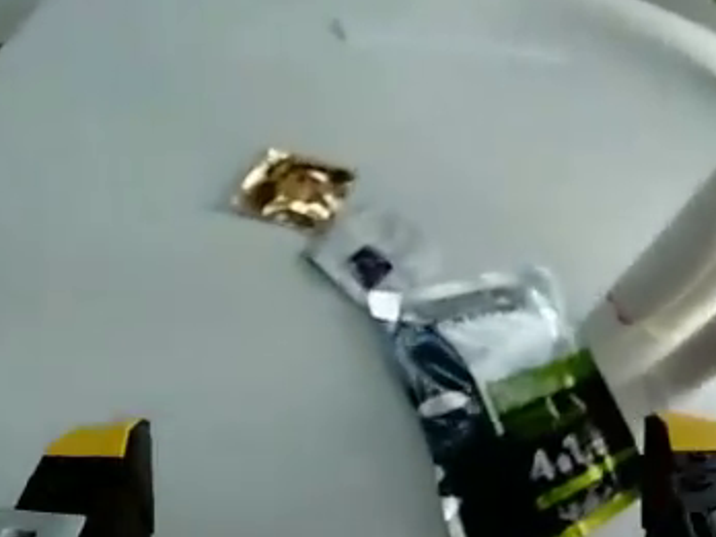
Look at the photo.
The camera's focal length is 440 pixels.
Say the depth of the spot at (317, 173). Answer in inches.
About 11.1 inches from the camera.
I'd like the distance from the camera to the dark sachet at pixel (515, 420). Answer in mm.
About 195 millimeters.
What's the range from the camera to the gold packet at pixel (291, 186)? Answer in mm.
273 millimeters from the camera.
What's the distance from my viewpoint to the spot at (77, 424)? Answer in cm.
I'd say 17.0 centimeters.
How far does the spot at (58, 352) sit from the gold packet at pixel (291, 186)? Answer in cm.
Close to 17.5 centimeters.
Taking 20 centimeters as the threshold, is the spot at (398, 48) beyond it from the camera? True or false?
True.
